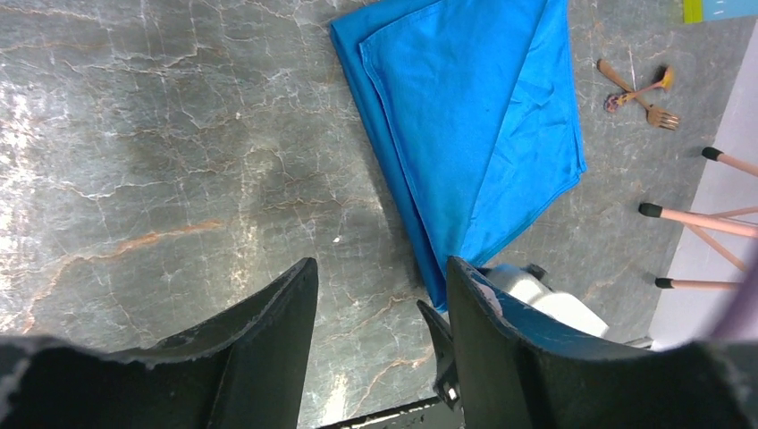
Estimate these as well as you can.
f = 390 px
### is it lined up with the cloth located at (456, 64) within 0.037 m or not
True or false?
False.

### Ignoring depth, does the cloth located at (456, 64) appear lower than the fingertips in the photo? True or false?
False.

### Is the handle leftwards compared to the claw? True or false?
False.

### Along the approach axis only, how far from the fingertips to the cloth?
0.192 m.

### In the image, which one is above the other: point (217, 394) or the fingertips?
The fingertips.

